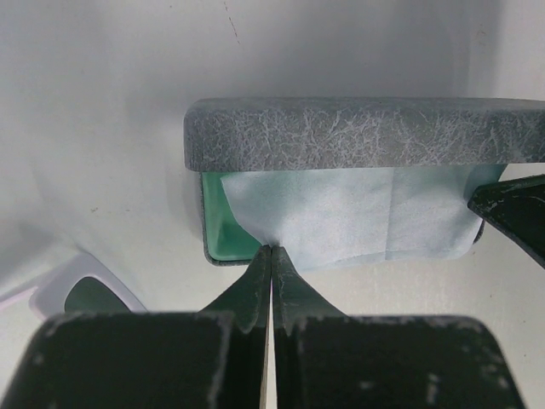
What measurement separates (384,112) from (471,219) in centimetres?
11.2

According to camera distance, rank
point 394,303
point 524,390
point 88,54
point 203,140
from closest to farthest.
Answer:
point 203,140 < point 88,54 < point 394,303 < point 524,390

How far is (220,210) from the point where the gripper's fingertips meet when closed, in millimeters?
33

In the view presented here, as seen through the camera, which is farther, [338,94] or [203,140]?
[338,94]

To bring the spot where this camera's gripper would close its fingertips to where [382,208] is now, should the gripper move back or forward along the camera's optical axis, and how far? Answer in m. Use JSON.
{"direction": "forward", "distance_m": 0.021}

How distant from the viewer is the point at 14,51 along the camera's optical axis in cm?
14.1

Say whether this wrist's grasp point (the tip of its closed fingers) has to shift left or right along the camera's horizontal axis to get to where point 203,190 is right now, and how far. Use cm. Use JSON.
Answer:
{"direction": "left", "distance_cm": 3.3}

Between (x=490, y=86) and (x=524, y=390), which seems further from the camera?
(x=524, y=390)

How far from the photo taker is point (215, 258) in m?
0.169

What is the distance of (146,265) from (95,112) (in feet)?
0.265

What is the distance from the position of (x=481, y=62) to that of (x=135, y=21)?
0.179 meters

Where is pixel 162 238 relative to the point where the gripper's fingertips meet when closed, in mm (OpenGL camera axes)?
(-58, 1, -27)

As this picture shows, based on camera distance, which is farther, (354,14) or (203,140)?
(354,14)

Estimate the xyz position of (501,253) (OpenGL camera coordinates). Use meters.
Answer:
(0.154, -0.032, -0.225)

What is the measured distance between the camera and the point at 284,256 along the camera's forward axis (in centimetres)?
12.8

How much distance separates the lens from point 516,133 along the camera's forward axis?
104 mm

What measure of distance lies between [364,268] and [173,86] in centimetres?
14.9

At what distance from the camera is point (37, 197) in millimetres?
159

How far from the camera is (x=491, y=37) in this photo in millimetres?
179

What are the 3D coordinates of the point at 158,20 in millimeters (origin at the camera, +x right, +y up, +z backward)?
(-52, 83, -147)

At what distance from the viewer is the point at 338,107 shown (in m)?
0.092

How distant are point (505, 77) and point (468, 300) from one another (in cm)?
14.6

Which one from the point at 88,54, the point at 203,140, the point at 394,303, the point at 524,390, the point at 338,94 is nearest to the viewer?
the point at 203,140

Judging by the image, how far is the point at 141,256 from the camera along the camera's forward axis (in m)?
0.178

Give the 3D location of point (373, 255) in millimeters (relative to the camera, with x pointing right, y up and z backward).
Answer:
(53, -26, -181)

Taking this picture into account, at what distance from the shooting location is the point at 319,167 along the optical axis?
0.093 m

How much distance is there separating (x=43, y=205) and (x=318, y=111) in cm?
14.6
